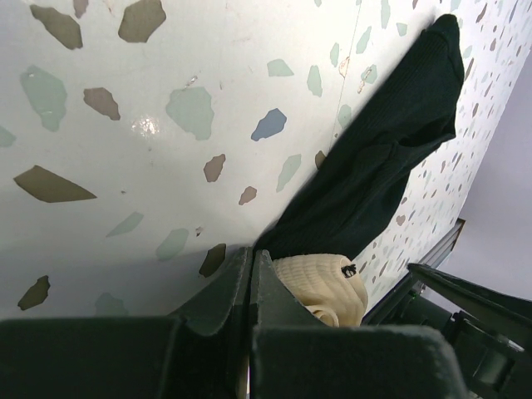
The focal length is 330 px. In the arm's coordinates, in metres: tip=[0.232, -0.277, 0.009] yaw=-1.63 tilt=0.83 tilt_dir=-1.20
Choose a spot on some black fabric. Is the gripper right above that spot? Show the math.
Black fabric: at (347, 204)
Where the gripper would land: (245, 250)
Offset right in the image ≈ 0.060 m
Offset up in the image ≈ 0.008 m
Image right, in the arm's axes = (cos(yaw), sin(yaw)) = (cos(-1.63), sin(-1.63)) = (-0.059, -0.998)
Image up, in the arm's axes = (-sin(yaw), cos(yaw)) = (0.998, -0.059)
Move = offset right · image right + offset up · image up = 0.060 · (-0.059, -0.998) + 0.008 · (0.998, -0.059) = (0.004, -0.060) m
Target = tip + move = (0.232, -0.277) + (0.004, -0.060) = (0.236, -0.337) m
Length of the move = √(0.004² + (-0.060)²) = 0.060 m
Lined up (within 0.02 m)? 0.060 ≥ 0.02, so no
